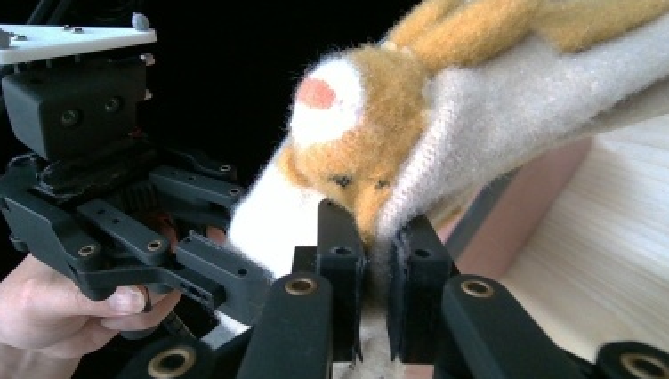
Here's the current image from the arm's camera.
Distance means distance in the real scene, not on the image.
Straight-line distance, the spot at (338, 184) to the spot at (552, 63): 2.3 inches.
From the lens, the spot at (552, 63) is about 3.6 inches away.
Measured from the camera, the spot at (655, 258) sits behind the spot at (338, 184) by 5.1 inches.
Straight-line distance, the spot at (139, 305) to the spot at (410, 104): 5.5 inches.
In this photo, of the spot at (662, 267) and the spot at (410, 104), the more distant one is the spot at (662, 267).
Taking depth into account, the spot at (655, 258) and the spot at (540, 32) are 8.2 inches apart.
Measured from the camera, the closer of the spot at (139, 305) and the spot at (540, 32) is the spot at (540, 32).
